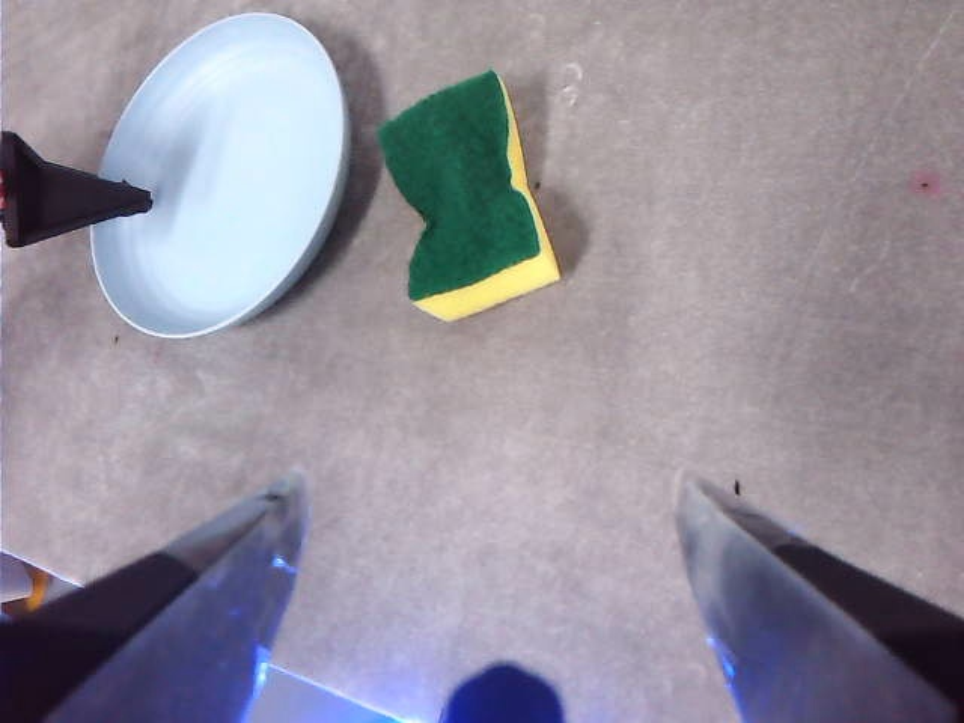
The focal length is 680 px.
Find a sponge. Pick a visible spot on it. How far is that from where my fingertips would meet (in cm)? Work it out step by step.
Where the fingertips would meet: pixel (493, 490), depth: about 13.4 cm
Sponge: pixel (484, 255), depth: about 29.3 cm
Ahead = object depth - fingertip depth = 29.3 - 13.4 = 15.9 cm
Right of the fingertips: about -0.4 cm
Down from the fingertips: about -7.1 cm
Straight-line distance = sqrt(ahead^2 + right^2 + down^2) = sqrt(15.9^2 + (-0.4)^2 + (-7.1)^2) = 17.4 cm
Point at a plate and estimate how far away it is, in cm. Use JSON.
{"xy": [232, 131], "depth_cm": 42.3}
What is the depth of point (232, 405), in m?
0.390
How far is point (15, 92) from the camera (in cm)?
56.6
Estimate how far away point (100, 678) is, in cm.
7.0
